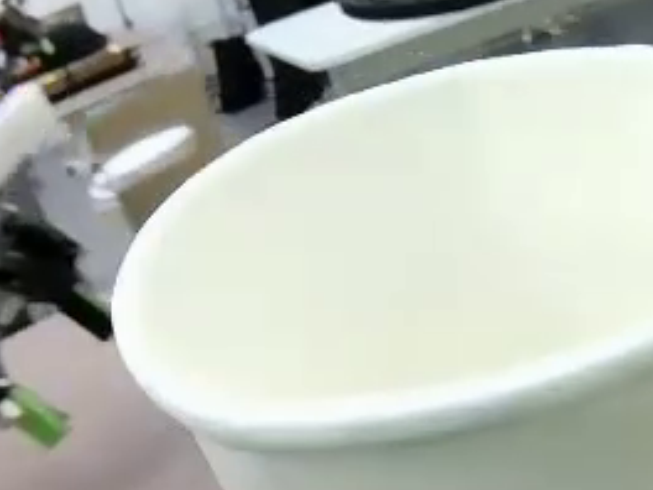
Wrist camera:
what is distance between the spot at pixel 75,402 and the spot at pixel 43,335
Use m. About 0.171 metres, straight-line.
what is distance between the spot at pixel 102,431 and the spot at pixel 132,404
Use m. About 0.033 metres, straight-line.
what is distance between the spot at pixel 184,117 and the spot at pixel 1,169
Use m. About 0.166 metres, straight-line.
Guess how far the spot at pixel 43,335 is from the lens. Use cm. About 86.2 centimetres.
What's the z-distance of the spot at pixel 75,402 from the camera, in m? Estimated at 0.714 metres.
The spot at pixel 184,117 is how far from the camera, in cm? The camera is 57.1 centimetres from the spot at pixel 184,117.
